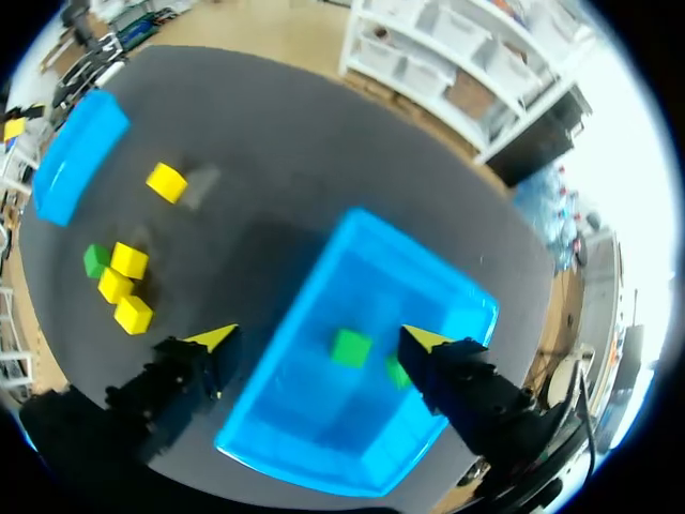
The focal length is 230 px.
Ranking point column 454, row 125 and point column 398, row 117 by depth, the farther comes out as point column 454, row 125.
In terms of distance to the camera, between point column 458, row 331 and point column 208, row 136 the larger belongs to point column 208, row 136.
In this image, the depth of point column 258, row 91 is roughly 262 mm.
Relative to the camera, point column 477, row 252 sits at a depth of 250 mm.
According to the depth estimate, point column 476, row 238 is 254 mm from the camera.
